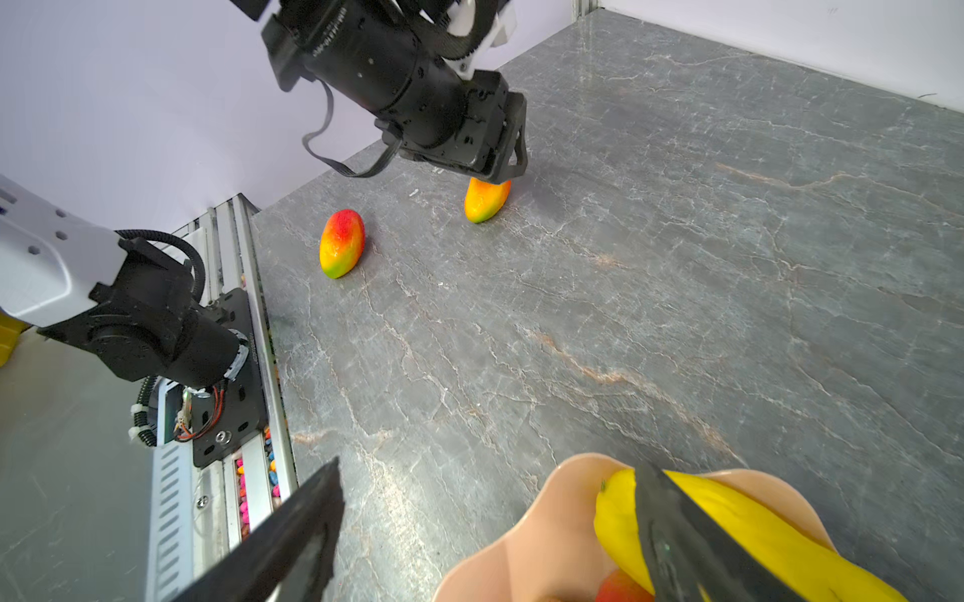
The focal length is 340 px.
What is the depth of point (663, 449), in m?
0.244
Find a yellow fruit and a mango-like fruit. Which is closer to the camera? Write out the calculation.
Yellow fruit: at (805, 565), depth ≈ 13.8 cm
Mango-like fruit: at (343, 237), depth ≈ 39.5 cm
Compare the depths: 13.8 < 39.5
Closer to the camera: yellow fruit
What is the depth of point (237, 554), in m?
0.066
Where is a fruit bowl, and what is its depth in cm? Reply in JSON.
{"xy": [547, 559], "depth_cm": 19.7}
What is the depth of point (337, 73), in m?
0.183
